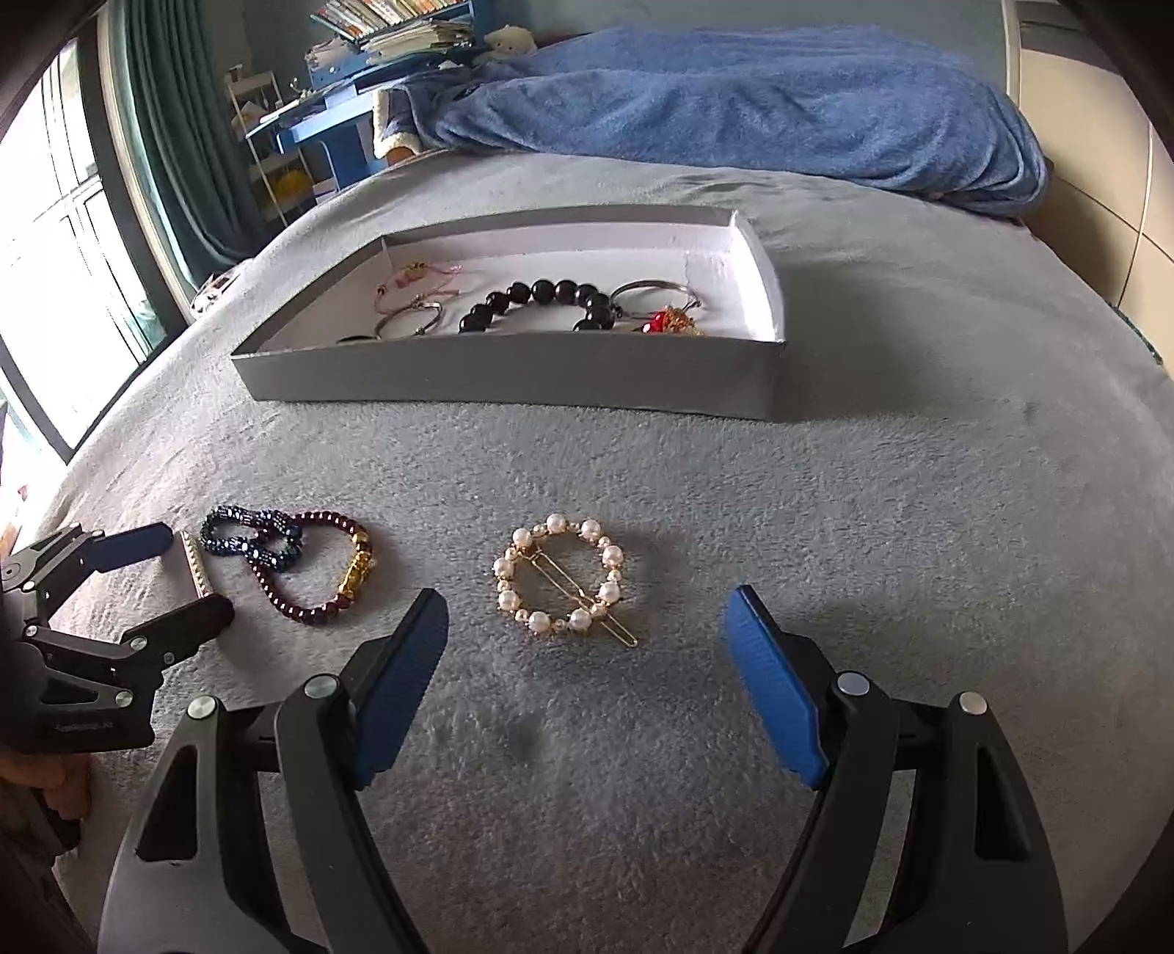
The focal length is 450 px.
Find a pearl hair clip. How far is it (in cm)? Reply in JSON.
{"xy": [523, 544], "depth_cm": 13.9}
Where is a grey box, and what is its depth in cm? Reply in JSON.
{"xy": [527, 359], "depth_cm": 16.8}
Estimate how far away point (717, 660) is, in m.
0.113
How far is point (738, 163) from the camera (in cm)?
60.1
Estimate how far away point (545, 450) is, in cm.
17.1
